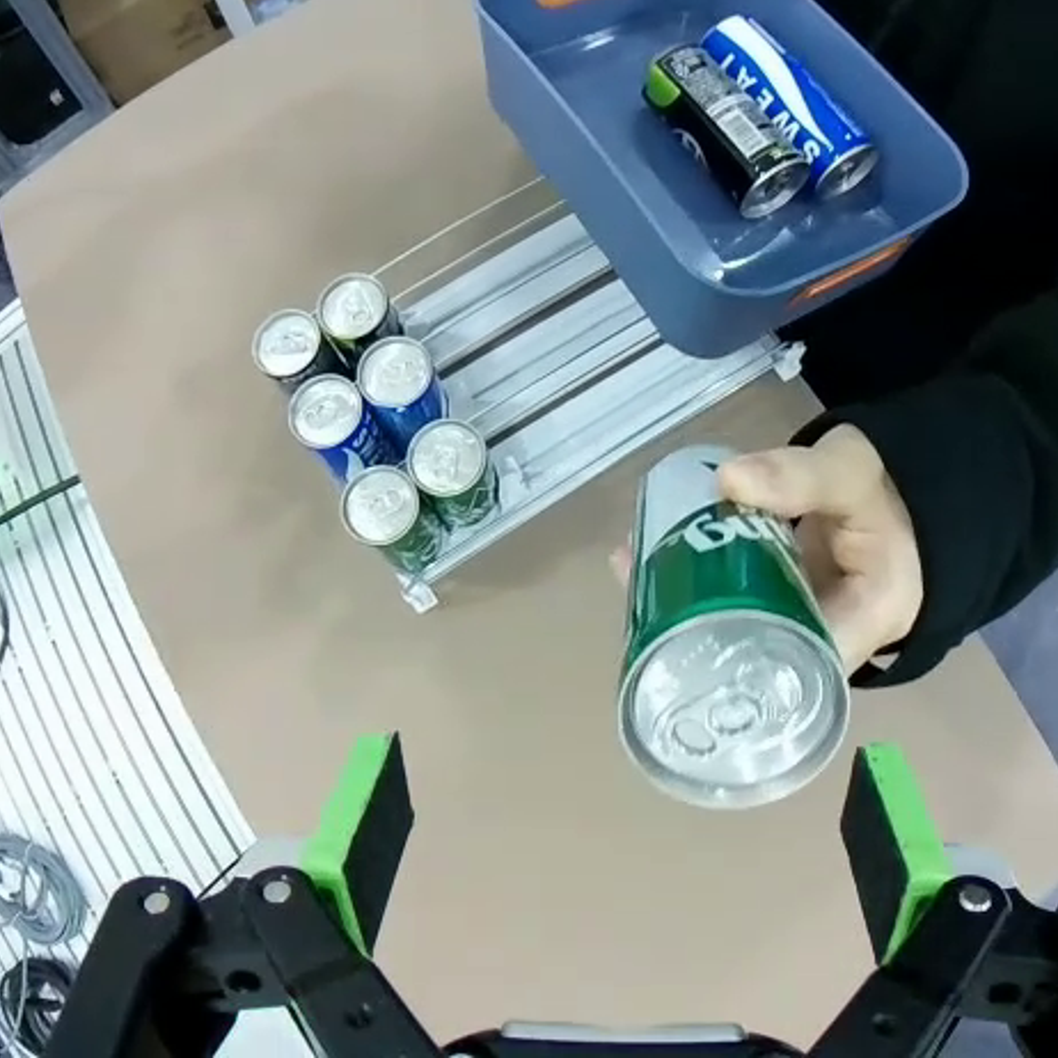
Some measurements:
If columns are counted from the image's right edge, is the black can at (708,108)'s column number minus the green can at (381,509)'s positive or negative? negative
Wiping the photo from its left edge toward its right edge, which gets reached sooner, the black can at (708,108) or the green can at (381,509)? the green can
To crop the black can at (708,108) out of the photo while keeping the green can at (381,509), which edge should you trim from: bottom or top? top
